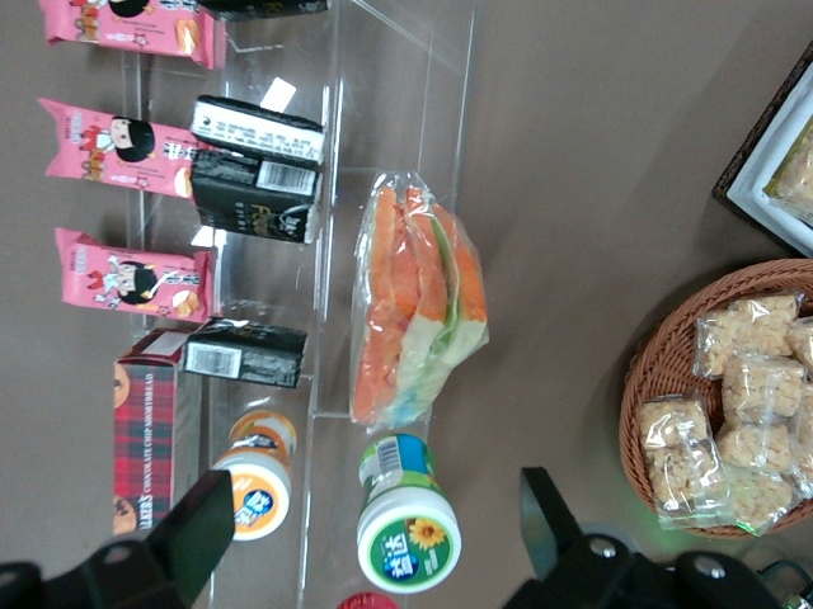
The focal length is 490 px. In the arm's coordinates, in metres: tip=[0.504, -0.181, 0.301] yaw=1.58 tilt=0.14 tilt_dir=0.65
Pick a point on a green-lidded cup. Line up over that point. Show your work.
Green-lidded cup: at (407, 534)
Where the gripper would land: (377, 368)
Gap right in the picture ≈ 0.011 m
Gap up in the picture ≈ -0.086 m
Picture right, in the arm's axes = (cos(yaw), sin(yaw)) = (cos(1.58), sin(1.58)) = (-0.009, 1.000)
Picture up, in the arm's axes = (-sin(yaw), cos(yaw)) = (-1.000, -0.009)
Move = gap right × picture right + gap up × picture up = 0.011 × (-0.009, 1.000) + (-0.086) × (-1.000, -0.009) = (0.086, 0.012) m
Goal = tip + move = (0.504, -0.181) + (0.086, 0.012) = (0.590, -0.169) m
Distance to move = √(0.086² + 0.012²) = 0.087 m
Lined up before moving (within 0.02 m)? 0.087 ≥ 0.02, so no
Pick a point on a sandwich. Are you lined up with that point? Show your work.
Sandwich: at (413, 306)
Where the gripper would land: (377, 368)
Gap right in the picture ≈ 0.016 m
Gap up in the picture ≈ 0.039 m
Picture right, in the arm's axes = (cos(yaw), sin(yaw)) = (cos(1.58), sin(1.58)) = (-0.009, 1.000)
Picture up, in the arm's axes = (-sin(yaw), cos(yaw)) = (-1.000, -0.009)
Move = gap right × picture right + gap up × picture up = 0.016 × (-0.009, 1.000) + 0.039 × (-1.000, -0.009) = (-0.039, 0.016) m
Goal = tip + move = (0.504, -0.181) + (-0.039, 0.016) = (0.465, -0.165) m
Distance to move = √((-0.039)² + 0.016²) = 0.042 m
Lined up (within 0.02 m)? 0.042 ≥ 0.02, so no
